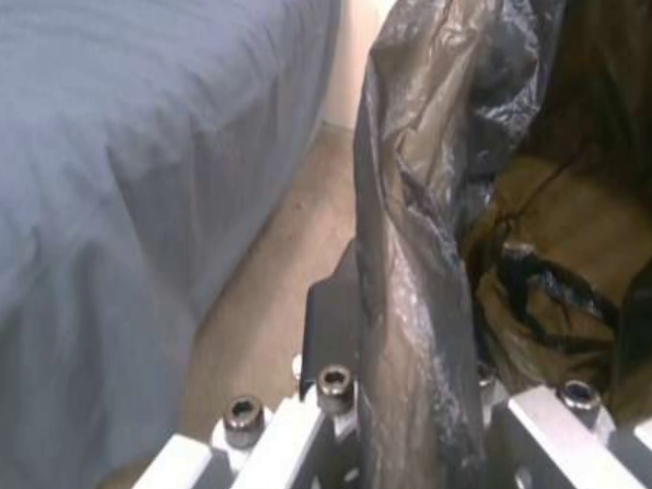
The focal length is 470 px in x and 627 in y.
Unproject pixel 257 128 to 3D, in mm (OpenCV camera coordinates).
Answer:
(-71, -89, 494)

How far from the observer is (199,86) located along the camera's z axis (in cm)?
39.8

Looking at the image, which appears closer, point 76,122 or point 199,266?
point 76,122

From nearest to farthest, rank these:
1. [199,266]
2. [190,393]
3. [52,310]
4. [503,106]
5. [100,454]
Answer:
1. [503,106]
2. [52,310]
3. [100,454]
4. [199,266]
5. [190,393]

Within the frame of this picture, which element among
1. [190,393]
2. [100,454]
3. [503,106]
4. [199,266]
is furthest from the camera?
[190,393]

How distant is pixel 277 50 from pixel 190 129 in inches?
7.27

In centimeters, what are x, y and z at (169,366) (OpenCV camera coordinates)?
(-11.6, 6.9, 35.4)

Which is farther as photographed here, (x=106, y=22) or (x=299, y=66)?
(x=299, y=66)

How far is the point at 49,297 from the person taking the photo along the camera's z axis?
0.855 feet

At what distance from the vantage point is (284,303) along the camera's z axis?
65.8 centimetres

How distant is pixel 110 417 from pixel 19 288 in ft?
0.315

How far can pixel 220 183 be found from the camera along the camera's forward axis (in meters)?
0.431

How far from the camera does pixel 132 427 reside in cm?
33.0

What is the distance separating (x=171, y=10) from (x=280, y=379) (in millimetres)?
327

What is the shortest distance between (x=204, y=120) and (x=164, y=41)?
7.1 cm

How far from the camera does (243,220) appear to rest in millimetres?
510

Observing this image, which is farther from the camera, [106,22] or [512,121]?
[106,22]

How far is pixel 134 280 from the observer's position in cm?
31.1

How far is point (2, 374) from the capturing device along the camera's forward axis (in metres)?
0.244

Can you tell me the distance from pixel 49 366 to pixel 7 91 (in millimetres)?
152

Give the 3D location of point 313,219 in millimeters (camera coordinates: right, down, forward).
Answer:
(-21, -30, 791)

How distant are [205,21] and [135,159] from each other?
18.4 cm

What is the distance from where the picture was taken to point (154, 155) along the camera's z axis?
1.120 ft
